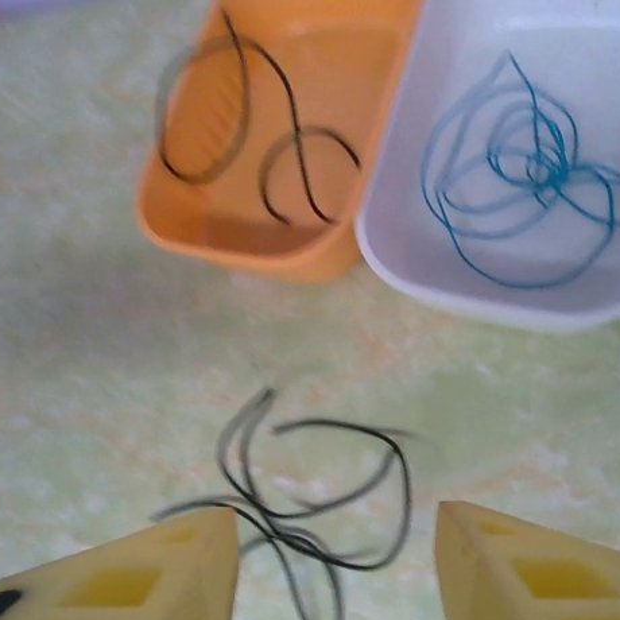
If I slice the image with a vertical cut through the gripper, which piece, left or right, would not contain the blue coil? left
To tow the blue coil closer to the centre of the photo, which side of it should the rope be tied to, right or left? left
